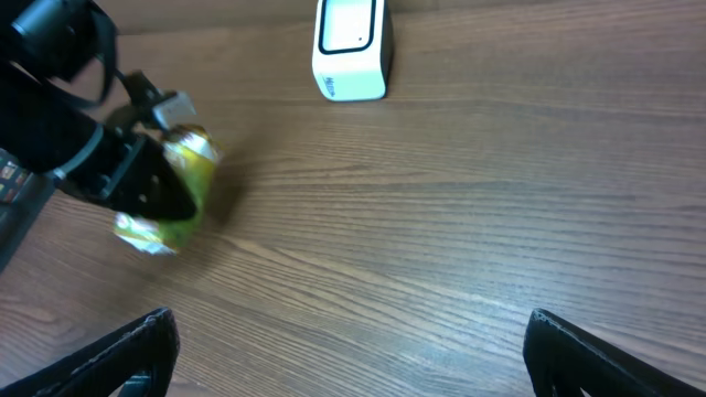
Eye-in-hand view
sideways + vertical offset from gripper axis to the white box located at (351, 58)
0.1 cm to the left, 4.4 cm up
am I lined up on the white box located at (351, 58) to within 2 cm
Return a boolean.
False
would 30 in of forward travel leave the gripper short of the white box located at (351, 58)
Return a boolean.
False
